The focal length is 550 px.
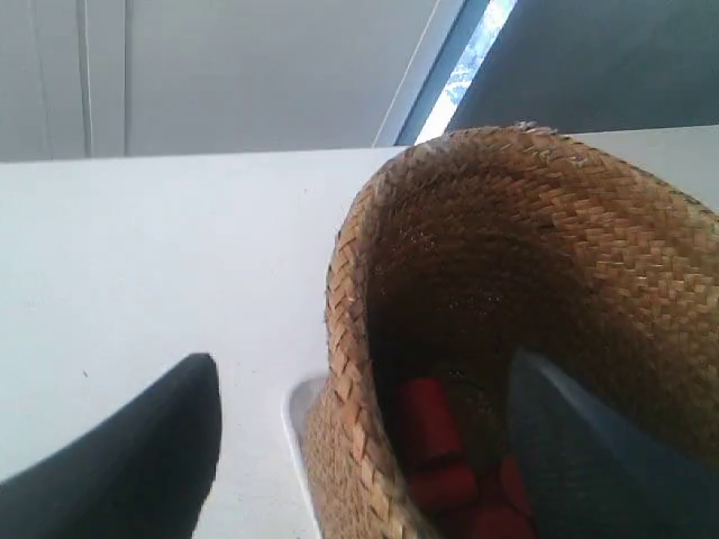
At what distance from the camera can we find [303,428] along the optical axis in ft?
1.350

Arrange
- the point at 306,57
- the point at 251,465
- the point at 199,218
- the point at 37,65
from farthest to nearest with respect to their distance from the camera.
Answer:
the point at 306,57 > the point at 37,65 > the point at 199,218 > the point at 251,465

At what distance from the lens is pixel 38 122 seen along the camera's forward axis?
0.903 metres

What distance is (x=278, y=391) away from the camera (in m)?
0.437

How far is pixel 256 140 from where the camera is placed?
1.171 m

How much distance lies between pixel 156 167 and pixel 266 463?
0.994 ft

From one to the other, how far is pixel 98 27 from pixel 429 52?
0.655 metres

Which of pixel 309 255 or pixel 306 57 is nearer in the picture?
pixel 309 255

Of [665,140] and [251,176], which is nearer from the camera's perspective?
[251,176]

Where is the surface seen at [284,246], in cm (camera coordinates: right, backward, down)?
(-7.0, -53.1, 0.2)

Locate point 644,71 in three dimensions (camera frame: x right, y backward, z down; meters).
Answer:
(0.694, -1.354, -0.420)

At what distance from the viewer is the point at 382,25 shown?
3.476 feet

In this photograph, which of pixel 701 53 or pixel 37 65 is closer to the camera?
pixel 37 65

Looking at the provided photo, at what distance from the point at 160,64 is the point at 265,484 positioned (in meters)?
0.762

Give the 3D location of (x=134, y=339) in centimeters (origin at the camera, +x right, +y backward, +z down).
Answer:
(-17.2, -42.8, 7.3)

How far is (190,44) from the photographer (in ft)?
3.036

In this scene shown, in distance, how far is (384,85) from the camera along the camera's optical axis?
120.7 cm

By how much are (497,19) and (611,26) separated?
0.281m

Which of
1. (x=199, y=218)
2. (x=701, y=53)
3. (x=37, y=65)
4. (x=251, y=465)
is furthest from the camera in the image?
(x=701, y=53)

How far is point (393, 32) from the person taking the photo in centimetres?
108.9

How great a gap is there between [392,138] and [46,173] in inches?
37.97

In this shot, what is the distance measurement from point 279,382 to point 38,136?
726 millimetres

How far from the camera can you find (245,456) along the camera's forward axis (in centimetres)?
39.9
